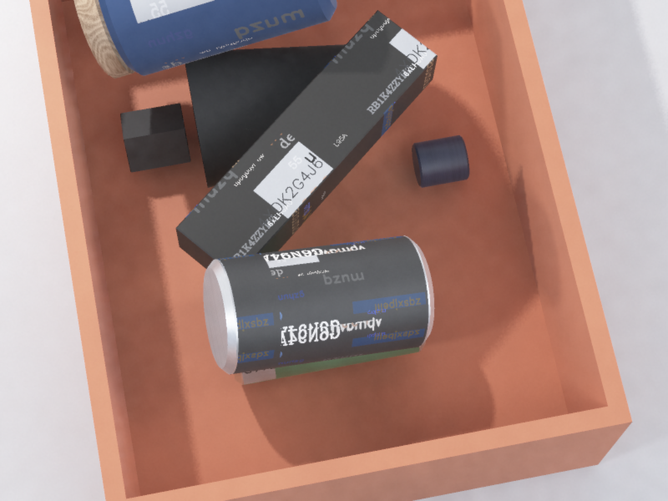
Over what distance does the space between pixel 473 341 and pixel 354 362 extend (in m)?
0.09

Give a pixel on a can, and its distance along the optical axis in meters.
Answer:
(317,304), 0.917 meters

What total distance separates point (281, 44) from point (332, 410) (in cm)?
26.1

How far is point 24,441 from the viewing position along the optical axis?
1.05 m

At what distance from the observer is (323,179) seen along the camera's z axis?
985mm

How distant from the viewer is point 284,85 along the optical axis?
3.408 ft

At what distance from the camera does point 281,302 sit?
91.2 centimetres

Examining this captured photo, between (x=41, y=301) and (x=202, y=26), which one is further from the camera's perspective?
(x=41, y=301)

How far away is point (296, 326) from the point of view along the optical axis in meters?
0.92

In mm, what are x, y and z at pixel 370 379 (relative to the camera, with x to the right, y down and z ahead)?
(23, 83, 1061)

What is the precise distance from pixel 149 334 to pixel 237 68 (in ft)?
0.60

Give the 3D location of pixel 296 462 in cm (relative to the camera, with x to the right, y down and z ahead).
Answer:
(-2.4, 13.4, 104.3)

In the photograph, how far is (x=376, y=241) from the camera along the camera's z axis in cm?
95.2

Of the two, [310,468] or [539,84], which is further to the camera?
[539,84]

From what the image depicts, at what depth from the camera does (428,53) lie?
3.325ft

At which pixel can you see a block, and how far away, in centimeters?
(154, 137), 107.6 centimeters

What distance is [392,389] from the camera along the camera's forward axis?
1059 millimetres

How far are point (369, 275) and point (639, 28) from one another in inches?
13.32

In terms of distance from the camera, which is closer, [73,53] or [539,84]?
[539,84]
